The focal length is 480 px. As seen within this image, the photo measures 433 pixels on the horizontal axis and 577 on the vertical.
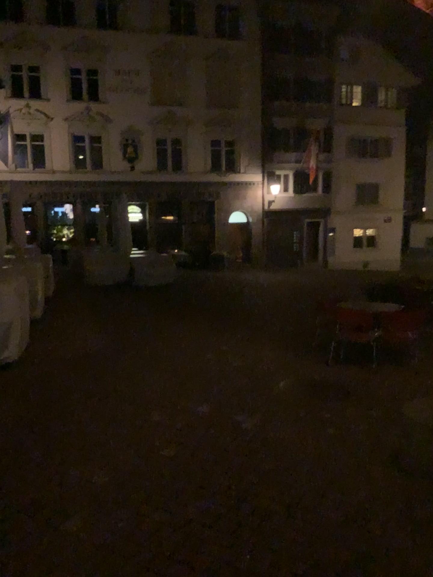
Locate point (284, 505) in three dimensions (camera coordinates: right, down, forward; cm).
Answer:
(40, 129, 279)

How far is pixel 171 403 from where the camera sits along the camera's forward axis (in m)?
4.33

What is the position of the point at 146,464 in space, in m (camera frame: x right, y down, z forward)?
(-0.46, 1.20, 3.18)

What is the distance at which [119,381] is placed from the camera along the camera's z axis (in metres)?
4.86

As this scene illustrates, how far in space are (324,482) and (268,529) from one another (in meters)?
0.68

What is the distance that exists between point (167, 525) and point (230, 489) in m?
0.53

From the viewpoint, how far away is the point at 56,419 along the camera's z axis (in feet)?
12.6

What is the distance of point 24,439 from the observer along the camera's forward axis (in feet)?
11.4

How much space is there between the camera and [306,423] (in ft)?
13.2

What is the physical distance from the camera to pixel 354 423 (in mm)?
4066

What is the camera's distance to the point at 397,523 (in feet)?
8.77

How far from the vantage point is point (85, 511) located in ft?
8.56

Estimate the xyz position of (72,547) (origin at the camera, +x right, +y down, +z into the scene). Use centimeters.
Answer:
(-69, 128, 232)

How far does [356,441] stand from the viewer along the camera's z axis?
3717mm
